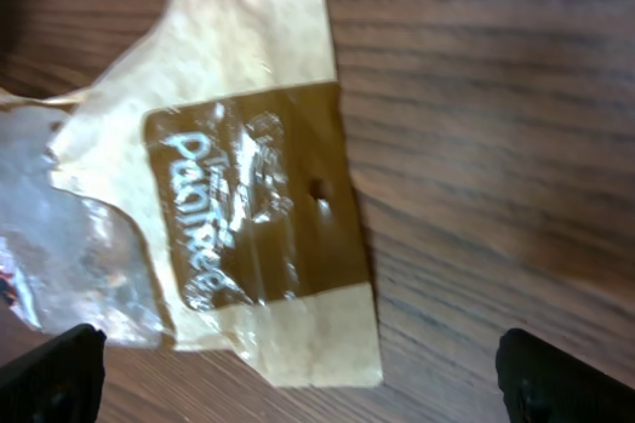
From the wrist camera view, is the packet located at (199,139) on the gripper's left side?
yes
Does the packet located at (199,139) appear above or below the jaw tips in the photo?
above
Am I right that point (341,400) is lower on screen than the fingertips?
yes
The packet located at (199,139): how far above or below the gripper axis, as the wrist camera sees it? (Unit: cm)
3.7cm up
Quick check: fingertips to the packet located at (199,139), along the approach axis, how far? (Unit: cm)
5.3cm
